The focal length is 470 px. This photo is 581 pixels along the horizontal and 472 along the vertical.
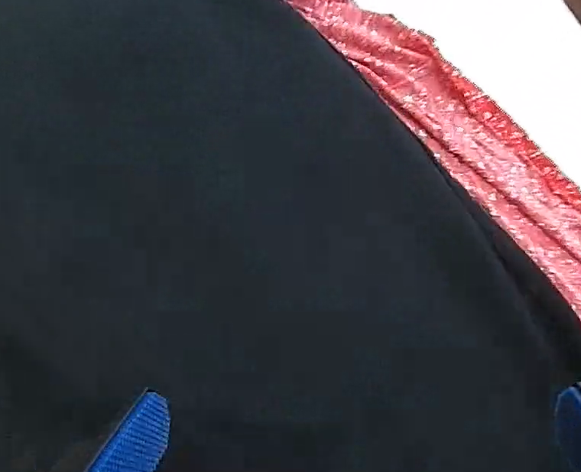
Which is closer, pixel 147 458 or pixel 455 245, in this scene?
pixel 147 458

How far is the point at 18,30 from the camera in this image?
0.460 ft

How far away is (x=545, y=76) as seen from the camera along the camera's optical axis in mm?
695

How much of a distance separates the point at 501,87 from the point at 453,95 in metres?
0.12

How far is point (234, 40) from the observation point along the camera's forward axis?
0.18 m

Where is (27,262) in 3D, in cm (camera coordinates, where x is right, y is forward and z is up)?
(-8.3, 13.0, -0.7)

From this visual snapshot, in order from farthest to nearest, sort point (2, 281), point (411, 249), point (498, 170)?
point (498, 170)
point (411, 249)
point (2, 281)

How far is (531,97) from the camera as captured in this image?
67.0 centimetres

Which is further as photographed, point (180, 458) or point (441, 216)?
point (441, 216)

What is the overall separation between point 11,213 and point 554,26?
3.061ft

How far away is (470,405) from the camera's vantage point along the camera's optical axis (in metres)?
0.18

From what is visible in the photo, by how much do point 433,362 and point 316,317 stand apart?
5.5 cm

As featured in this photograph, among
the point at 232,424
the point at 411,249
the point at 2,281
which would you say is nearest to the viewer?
the point at 2,281

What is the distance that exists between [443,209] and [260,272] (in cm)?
8.5

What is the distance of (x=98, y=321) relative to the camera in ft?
0.45

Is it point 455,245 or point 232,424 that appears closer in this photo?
point 232,424

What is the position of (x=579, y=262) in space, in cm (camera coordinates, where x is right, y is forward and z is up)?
(45.6, 64.3, -3.9)

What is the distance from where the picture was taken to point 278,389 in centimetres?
15.7

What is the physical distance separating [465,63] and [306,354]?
1.988 feet

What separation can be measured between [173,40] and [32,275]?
0.321ft

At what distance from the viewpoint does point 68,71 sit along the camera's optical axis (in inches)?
5.73

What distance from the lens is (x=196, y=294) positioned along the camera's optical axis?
0.15 meters

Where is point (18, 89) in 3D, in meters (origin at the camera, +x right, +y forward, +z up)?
(-0.096, 0.137, 0.051)
